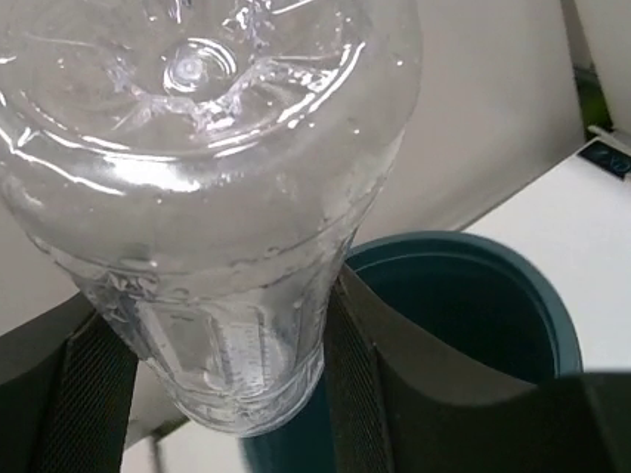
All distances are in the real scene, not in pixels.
how far between the spot at pixel (612,166) and the spot at pixel (442,314) 37.7 cm
Judging from the image, how far is the spot at pixel (612,300) from the spot at pixel (483,283)? 25.3 cm
Of the spot at pixel (356,442) and the spot at pixel (483,283), which has the smaller depth? the spot at pixel (356,442)
In this photo, does the spot at pixel (568,240) lie less than 34 cm from the point the shot was taken from? (Y/N) N
